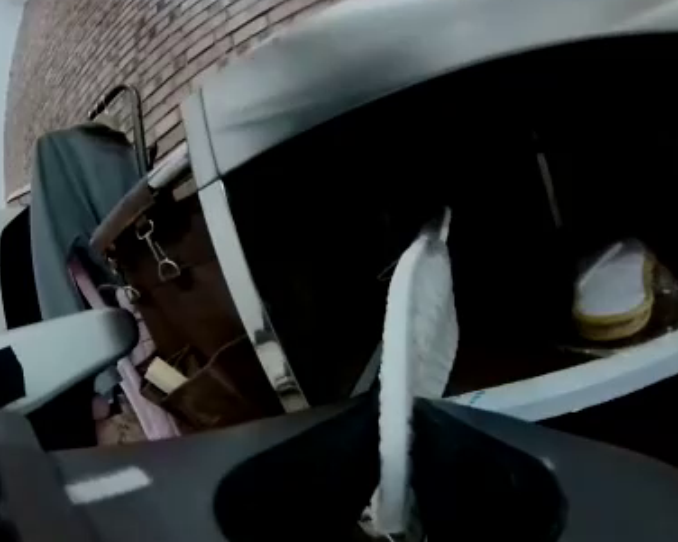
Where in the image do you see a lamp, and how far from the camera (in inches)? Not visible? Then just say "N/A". N/A
